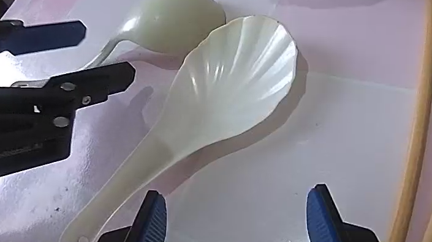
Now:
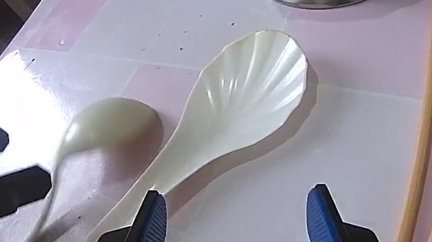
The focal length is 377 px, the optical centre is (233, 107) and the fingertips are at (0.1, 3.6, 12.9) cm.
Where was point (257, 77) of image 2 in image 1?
[244, 65]
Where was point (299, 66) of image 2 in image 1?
[288, 53]
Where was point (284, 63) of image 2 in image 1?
[272, 50]
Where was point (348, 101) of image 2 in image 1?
[338, 90]
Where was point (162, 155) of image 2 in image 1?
[143, 144]
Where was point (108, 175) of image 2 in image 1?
[87, 164]
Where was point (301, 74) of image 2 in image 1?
[290, 62]
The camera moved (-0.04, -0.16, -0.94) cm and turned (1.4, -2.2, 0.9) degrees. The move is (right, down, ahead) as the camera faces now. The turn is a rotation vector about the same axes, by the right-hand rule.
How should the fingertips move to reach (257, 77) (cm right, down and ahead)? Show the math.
In image 1: (244, 65)
Lens distortion: small
With the camera's turn undone = (244, 65) rotated by (-1.4, 2.2, -0.9) degrees = (258, 74)
Parallax in y = 74 − 77 = -3 px, too small to triangulate
Depth by eye ≈ 20.9 cm
Right of the camera = (x − centre x) × depth ÷ focal length = (257 − 233) × 20.9 ÷ 377 = 1.3 cm
Down from the camera = (y − centre y) × depth ÷ focal length = (77 − 107) × 20.9 ÷ 377 = -1.7 cm
From the fingertips = (right, down, depth) − fingertips = (1.3, -1.7, 20.9) − (0.1, 3.6, 12.9) = (1.2, -5.3, 8.0) cm
Between the fingers? no
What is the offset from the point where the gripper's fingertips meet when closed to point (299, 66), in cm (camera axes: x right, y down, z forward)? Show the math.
In image 1: (288, 53)
Lens distortion: small
With the camera's turn undone = (288, 53) rotated by (-1.4, 2.2, -0.9) degrees = (302, 61)
Parallax in y = 61 − 66 = -5 px, too small to triangulate
Depth by eye ≈ 19.2 cm
Right of the camera = (x − centre x) × depth ÷ focal length = (299 − 233) × 19.2 ÷ 377 = 3.4 cm
Down from the camera = (y − centre y) × depth ÷ focal length = (66 − 107) × 19.2 ÷ 377 = -2.1 cm
From the fingertips = (right, down, depth) − fingertips = (3.4, -2.1, 19.2) − (0.1, 3.6, 12.9) = (3.3, -5.7, 6.3) cm
Between the fingers? no
